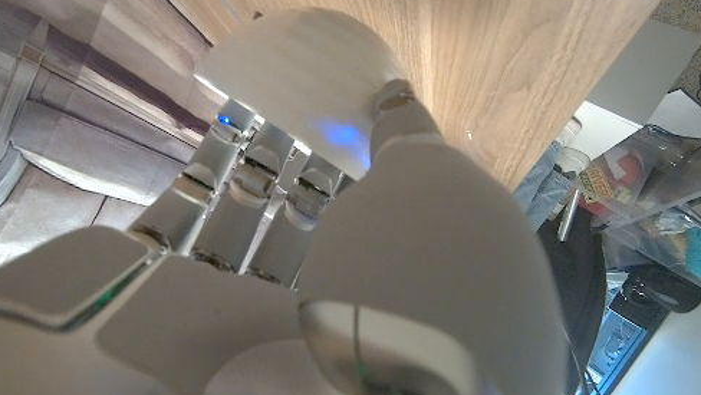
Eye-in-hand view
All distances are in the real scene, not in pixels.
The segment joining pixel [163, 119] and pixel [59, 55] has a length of 21.7 cm.
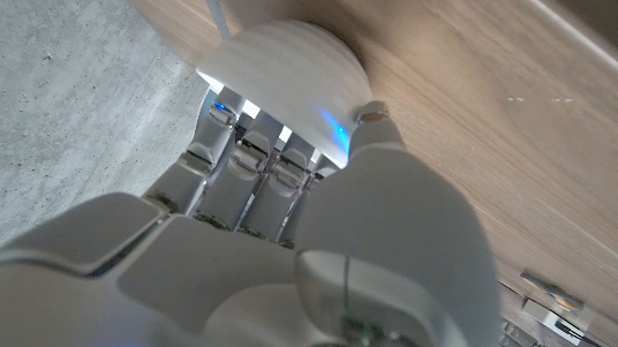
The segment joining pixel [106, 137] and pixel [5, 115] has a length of 22.8 cm.
